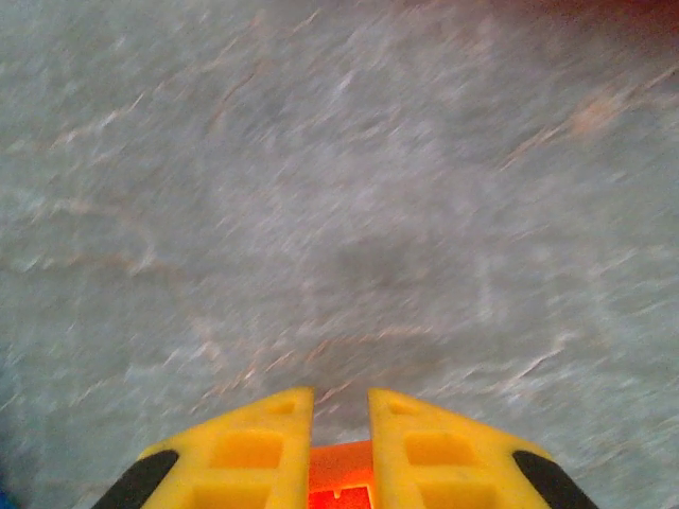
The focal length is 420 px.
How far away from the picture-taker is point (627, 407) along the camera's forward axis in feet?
0.427

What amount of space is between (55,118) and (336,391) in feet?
0.456

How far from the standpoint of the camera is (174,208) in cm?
14.3

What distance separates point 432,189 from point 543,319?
2.18 inches

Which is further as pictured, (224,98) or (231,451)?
(224,98)

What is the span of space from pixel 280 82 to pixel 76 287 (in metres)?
0.102

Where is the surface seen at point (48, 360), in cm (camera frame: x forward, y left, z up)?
(14.6, 10.5, -3.9)

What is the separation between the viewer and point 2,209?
149 mm

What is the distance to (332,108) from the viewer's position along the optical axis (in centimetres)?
14.0

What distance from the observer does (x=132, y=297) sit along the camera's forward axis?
144 millimetres

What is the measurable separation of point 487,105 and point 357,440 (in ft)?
0.389

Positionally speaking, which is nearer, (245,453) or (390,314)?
(245,453)

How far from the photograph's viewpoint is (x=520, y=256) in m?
0.134

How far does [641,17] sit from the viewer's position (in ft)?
0.434

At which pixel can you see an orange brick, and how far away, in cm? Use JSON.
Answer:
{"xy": [340, 481], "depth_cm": 8.7}

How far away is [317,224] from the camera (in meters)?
0.139

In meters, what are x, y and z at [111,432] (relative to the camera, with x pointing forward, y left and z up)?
(0.144, 0.081, -0.063)

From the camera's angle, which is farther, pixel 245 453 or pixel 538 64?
pixel 538 64
